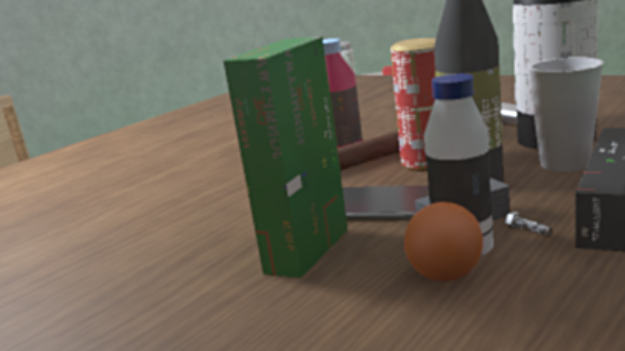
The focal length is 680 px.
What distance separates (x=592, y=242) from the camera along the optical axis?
1.618ft

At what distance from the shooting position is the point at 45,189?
33.74 inches

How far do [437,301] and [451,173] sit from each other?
3.78 inches

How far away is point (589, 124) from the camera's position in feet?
2.12

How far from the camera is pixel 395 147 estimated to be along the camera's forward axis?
784mm

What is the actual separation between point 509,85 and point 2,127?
151.4 centimetres

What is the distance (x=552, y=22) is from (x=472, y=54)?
0.14m

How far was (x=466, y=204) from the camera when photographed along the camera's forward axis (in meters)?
0.50

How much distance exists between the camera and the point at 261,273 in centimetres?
54.0

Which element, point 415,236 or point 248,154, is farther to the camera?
point 248,154

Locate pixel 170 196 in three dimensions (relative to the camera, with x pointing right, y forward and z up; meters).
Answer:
(-0.156, 0.760, -0.024)

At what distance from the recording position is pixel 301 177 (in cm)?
51.6

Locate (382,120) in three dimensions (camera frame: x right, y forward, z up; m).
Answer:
(0.100, 0.962, 0.078)

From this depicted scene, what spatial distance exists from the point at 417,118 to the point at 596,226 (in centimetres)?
25.7

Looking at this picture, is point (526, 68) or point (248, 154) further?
point (526, 68)

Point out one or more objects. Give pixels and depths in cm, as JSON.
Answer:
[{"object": "cup", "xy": [566, 111], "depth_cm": 63.7}, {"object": "box", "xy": [288, 152], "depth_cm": 49.9}, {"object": "can", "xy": [414, 97], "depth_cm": 69.6}]

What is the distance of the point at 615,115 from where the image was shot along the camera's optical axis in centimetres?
82.6

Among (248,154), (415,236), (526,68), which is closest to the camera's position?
(415,236)
